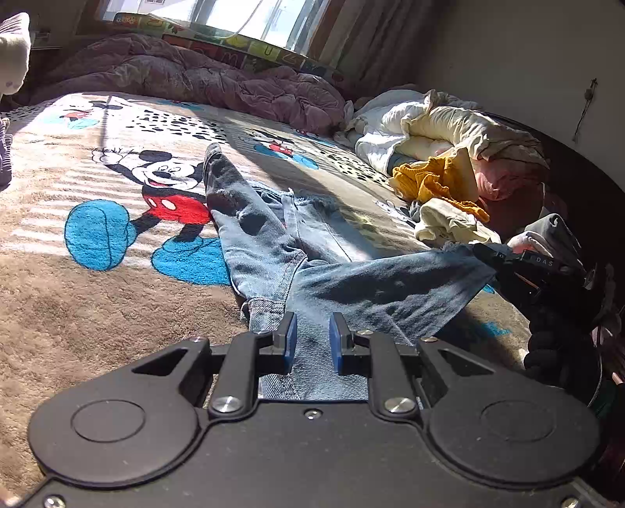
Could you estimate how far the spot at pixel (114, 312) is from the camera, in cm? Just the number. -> 16.9
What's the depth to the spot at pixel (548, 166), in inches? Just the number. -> 34.9
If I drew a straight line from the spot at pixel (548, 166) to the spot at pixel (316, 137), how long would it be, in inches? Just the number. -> 42.0
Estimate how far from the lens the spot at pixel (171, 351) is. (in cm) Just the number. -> 8.0
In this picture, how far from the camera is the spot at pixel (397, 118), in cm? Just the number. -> 106.8
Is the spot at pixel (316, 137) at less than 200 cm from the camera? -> yes
